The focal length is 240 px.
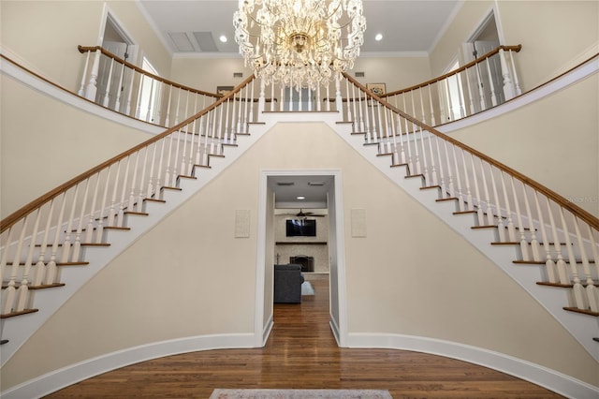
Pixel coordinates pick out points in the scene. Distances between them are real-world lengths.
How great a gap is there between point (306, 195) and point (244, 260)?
2.14 metres

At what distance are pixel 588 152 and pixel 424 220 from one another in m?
1.77

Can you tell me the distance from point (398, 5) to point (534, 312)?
19.1 ft

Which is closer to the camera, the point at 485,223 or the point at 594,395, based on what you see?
the point at 594,395

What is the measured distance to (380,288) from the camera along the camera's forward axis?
2.86 metres

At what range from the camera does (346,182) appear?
3.18 meters

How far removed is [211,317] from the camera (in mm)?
2779

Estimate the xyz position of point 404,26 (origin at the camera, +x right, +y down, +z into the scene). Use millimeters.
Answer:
(2427, -3981, 5469)

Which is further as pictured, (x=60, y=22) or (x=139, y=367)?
(x=60, y=22)

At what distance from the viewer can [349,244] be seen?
299 cm

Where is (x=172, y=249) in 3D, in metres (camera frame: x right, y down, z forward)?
(-1.48, 0.58, 2.76)

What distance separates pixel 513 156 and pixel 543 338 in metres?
2.20

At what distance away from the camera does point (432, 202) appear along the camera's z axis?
285 cm

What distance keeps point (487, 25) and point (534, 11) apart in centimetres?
122

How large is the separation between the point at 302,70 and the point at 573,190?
10.8ft

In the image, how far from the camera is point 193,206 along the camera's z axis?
2967mm

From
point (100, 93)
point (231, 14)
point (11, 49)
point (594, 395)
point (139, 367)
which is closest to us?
point (594, 395)

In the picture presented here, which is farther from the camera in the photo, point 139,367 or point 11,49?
point 11,49

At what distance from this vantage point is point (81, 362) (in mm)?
2084

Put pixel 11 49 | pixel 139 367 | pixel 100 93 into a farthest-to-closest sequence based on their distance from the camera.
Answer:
pixel 100 93 → pixel 11 49 → pixel 139 367

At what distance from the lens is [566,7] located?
306cm

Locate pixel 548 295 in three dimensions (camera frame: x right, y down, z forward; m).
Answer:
(2.15, 0.83, 2.05)

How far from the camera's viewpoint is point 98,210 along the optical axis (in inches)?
117
